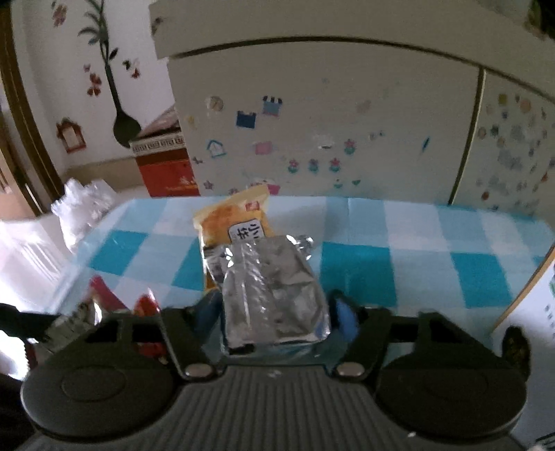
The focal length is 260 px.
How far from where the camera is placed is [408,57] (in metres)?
0.14

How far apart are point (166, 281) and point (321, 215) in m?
0.14

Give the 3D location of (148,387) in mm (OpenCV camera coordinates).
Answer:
(-29, 35, 46)

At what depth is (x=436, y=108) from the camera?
0.16 m

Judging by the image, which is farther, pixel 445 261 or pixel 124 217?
pixel 124 217

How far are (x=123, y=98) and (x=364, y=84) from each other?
79.8 cm

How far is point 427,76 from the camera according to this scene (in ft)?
0.47

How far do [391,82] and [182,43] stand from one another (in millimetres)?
165

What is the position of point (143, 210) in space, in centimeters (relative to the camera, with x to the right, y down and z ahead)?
(-14.4, -2.5, 25.8)

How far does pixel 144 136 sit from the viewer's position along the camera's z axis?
0.41m

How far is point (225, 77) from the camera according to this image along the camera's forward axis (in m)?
0.17

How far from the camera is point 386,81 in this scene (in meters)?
0.16

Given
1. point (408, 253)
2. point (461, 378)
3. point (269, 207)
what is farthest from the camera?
point (269, 207)

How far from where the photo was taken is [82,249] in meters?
0.23

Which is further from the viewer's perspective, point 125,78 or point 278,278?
point 125,78

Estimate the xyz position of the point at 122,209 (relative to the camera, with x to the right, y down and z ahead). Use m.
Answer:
(-0.180, -0.029, 0.267)

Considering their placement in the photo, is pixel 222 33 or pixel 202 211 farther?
pixel 202 211

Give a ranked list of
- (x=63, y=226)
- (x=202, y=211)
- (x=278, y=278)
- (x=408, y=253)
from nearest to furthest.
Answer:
(x=278, y=278) → (x=408, y=253) → (x=202, y=211) → (x=63, y=226)

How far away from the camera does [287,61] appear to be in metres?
0.16

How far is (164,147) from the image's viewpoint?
1.368ft

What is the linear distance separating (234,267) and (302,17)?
17.6cm

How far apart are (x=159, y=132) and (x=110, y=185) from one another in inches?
25.94

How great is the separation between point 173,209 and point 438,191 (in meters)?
0.27
